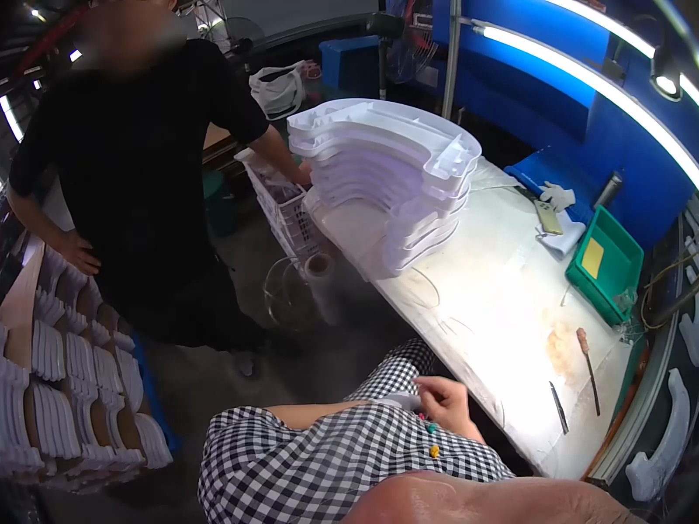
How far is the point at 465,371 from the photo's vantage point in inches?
20.38

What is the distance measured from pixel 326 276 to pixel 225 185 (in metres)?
1.179

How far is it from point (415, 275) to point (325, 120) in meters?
0.419

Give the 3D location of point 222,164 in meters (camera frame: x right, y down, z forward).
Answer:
(-0.883, -0.689, 1.647)

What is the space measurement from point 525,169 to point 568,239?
380 mm

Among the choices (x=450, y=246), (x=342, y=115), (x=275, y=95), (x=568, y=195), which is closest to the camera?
(x=342, y=115)

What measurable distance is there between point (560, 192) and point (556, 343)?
61.8 centimetres

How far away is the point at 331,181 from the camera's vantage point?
712 millimetres

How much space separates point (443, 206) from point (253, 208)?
144.8cm

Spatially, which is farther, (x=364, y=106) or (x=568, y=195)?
(x=568, y=195)

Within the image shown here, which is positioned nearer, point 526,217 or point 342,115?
point 342,115

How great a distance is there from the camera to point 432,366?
64.2 centimetres

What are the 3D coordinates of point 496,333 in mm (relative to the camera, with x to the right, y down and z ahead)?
(348, 168, 552)

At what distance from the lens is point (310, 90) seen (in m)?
1.152

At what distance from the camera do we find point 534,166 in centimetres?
88.0

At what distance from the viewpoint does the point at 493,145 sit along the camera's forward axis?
1.476m

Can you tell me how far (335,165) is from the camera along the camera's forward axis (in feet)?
2.198

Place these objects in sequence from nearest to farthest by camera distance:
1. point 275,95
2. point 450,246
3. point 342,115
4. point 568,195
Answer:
point 342,115
point 450,246
point 568,195
point 275,95

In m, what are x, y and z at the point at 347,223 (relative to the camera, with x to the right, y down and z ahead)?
(-0.005, -0.112, 0.775)

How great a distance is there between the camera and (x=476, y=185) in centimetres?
81.7

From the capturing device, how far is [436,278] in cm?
64.7

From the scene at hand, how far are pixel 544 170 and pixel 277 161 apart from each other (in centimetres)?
105.2
